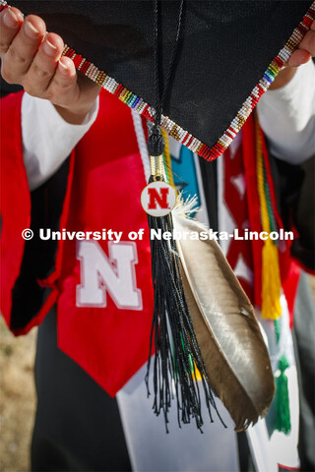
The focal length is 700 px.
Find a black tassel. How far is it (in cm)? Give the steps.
Pixel: (173, 335)
Edge pixels: (152, 176), (185, 422)
Size in the image = √((185 − 152)² + (422 − 176)²) = 248 px
Physical size ≈ 21.7 cm
Distance = focal length × physical size / size in the image = 700 × 21.7 / 248 = 61.2 cm
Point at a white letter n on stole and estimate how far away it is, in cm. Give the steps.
Pixel: (108, 275)
Edge pixels: (91, 241), (124, 309)
Size in the image = √((124 − 91)² + (309 − 241)²) = 76 px
Physical size ≈ 8.2 cm
Distance = focal length × physical size / size in the image = 700 × 8.2 / 76 = 75.5 cm
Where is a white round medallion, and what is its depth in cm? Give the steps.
Pixel: (158, 199)
Edge pixels: (142, 206), (174, 190)
Size in the image = √((174 − 142)² + (206 − 190)²) = 36 px
Physical size ≈ 3.0 cm
Distance = focal length × physical size / size in the image = 700 × 3.0 / 36 = 58.3 cm
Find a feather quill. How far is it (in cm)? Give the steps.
Pixel: (224, 327)
Edge pixels: (177, 209), (256, 420)
Size in the image = √((256 − 177)² + (420 − 209)²) = 225 px
Physical size ≈ 19.9 cm
Distance = focal length × physical size / size in the image = 700 × 19.9 / 225 = 61.9 cm
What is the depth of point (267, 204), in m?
0.76
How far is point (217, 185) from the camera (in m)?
0.77
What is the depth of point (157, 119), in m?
0.59
